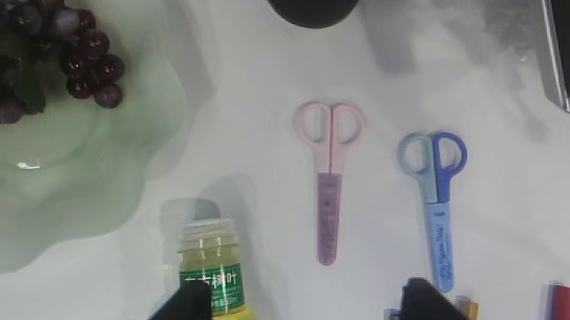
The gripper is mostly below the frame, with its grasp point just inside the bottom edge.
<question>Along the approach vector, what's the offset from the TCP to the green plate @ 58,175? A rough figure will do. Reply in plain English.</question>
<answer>It's 24 cm.</answer>
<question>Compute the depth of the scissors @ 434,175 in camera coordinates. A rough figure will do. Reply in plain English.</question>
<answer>Maybe 40 cm.</answer>
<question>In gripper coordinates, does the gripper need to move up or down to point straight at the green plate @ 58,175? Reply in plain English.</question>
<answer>It's down in the gripper's frame.</answer>
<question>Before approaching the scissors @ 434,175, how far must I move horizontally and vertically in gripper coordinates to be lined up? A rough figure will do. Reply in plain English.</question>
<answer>Go 10 cm to the right and 7 cm down.</answer>
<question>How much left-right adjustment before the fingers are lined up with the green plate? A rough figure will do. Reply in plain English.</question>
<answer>About 17 cm to the left.</answer>
